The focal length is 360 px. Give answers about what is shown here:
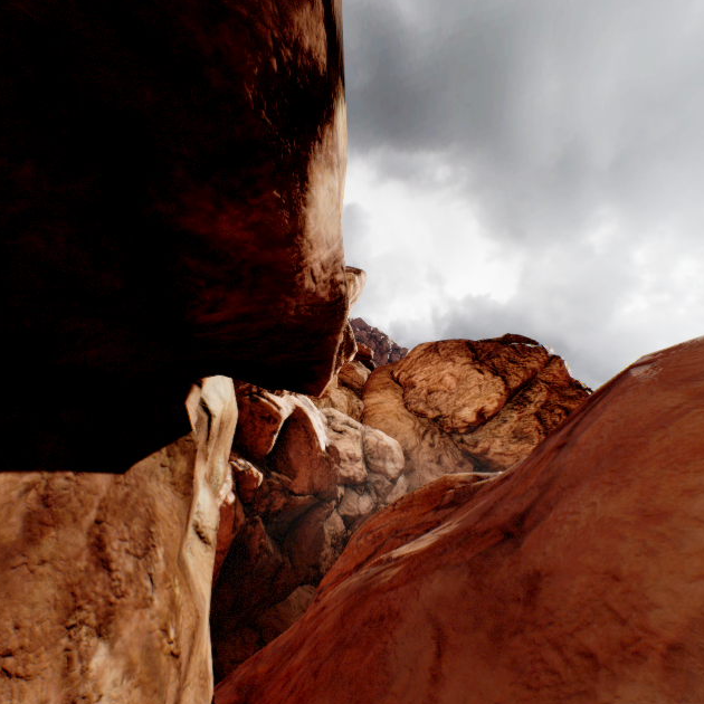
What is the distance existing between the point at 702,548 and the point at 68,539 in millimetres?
3814

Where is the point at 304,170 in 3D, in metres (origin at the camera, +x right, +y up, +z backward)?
(-0.26, 0.99, -1.95)

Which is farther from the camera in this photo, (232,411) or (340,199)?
(232,411)

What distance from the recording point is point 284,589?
21616 mm

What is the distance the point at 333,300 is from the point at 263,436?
18048 millimetres

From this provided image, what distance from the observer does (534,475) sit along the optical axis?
15.5ft

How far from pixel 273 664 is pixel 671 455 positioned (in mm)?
5212

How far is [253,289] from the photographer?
6.76ft

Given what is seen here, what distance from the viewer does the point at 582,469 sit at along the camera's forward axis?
3524mm

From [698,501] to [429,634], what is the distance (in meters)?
2.06

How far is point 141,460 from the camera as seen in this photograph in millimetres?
3414

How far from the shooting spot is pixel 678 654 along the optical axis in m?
1.52

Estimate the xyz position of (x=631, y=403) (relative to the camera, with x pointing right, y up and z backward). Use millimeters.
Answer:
(2930, -545, -3747)

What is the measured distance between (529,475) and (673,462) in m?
2.72

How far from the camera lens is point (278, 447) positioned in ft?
69.1

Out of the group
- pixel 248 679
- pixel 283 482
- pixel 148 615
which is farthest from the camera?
pixel 283 482

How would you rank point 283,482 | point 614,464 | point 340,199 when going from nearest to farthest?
point 340,199 → point 614,464 → point 283,482

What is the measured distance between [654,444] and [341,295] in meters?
2.74

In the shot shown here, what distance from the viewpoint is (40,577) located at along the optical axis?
230 centimetres

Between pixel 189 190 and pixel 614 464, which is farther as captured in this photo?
pixel 614 464

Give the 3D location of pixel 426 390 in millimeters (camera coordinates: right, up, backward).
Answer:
(8317, -4338, -40109)

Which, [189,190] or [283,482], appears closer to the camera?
[189,190]

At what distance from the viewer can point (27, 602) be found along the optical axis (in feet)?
7.23
